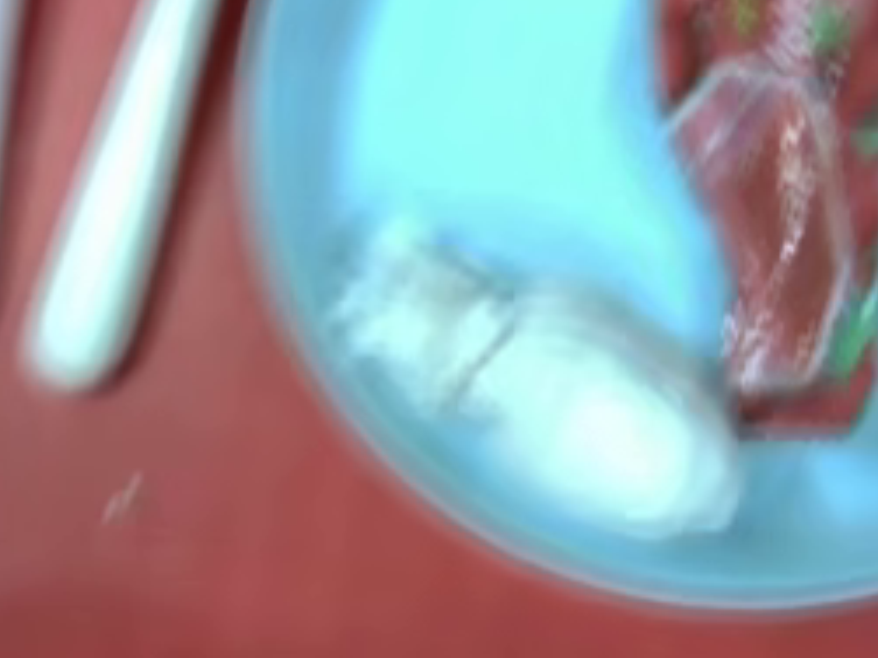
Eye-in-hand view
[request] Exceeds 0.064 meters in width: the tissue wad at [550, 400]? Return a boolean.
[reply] false
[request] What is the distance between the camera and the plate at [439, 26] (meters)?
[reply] 0.237
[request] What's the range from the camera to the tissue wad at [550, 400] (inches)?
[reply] 9.1
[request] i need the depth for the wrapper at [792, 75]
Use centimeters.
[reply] 21.6
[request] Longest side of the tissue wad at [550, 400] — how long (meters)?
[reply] 0.090
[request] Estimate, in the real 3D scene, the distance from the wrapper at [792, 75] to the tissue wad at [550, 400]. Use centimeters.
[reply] 7.8
